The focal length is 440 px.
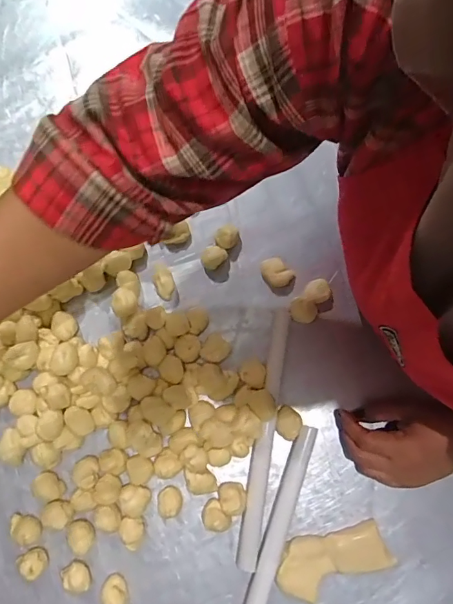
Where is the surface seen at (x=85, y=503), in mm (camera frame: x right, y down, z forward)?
(-146, 210, 454)

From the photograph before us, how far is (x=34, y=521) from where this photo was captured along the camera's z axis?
454 mm

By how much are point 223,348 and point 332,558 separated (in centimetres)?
24.2

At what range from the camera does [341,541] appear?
1.496ft

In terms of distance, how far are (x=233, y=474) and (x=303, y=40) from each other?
1.333 ft

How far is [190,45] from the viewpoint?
270 mm

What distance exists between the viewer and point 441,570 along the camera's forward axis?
45.8 cm

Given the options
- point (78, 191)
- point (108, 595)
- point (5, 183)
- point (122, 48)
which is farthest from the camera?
point (122, 48)

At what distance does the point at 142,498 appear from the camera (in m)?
0.453

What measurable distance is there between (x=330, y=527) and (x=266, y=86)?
1.412ft

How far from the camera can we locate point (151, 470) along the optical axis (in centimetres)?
46.3

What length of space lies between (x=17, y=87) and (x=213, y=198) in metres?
0.400

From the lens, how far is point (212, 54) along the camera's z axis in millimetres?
250

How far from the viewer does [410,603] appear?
447 mm

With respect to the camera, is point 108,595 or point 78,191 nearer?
point 78,191

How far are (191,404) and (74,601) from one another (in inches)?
9.17

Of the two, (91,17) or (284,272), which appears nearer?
(284,272)

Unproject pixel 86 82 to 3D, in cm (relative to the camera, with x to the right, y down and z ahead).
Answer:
(-18.6, -29.0, 57.8)

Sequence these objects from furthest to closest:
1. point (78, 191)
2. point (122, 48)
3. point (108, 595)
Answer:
point (122, 48)
point (108, 595)
point (78, 191)

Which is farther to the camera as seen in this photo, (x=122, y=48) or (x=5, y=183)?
(x=122, y=48)

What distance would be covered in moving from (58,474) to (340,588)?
0.318 meters

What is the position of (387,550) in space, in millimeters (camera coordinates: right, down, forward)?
(167, 257, 453)

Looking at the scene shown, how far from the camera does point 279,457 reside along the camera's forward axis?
0.478 m
